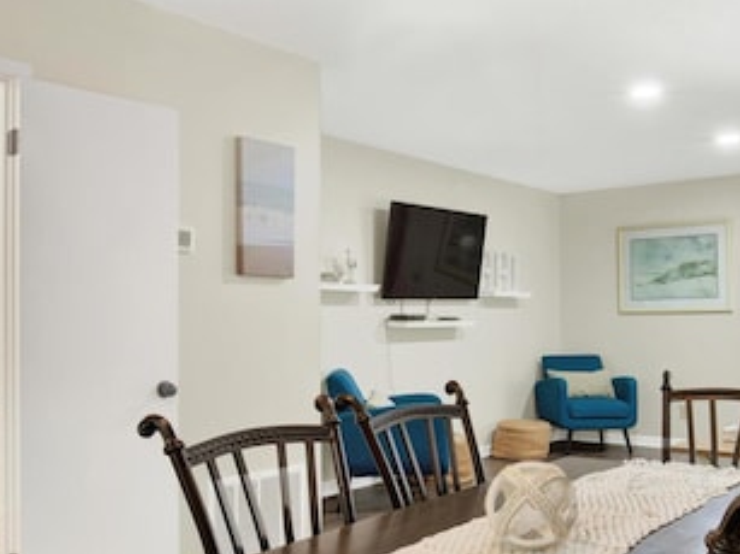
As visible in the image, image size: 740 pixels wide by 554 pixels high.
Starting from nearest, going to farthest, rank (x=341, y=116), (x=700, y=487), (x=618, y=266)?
(x=700, y=487)
(x=341, y=116)
(x=618, y=266)

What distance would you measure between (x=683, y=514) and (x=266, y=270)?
2.23 meters

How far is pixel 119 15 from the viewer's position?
3.26m

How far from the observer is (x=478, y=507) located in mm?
1995

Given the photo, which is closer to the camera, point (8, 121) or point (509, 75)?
point (8, 121)

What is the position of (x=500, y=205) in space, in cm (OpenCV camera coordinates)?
(115, -62, 718)

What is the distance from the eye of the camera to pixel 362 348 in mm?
5869

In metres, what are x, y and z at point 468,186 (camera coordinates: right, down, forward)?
(0.83, -0.74, 6.83)

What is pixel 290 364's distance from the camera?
12.4 feet

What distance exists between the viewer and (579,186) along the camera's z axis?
24.5 feet

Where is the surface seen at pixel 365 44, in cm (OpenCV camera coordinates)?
(-1, -102, 373)

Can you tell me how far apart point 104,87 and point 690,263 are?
5.39m

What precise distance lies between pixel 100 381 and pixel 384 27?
1807 millimetres

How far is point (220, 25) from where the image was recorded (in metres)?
3.55

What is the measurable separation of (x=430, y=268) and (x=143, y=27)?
3282 millimetres

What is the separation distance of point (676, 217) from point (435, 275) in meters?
2.44

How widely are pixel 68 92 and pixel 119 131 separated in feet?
0.69

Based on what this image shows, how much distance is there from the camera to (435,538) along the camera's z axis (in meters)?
1.70

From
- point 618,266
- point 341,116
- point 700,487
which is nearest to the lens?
point 700,487

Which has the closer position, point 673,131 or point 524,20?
point 524,20

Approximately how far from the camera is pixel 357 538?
174 cm

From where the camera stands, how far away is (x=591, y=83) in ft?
13.8

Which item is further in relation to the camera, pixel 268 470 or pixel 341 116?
pixel 341 116
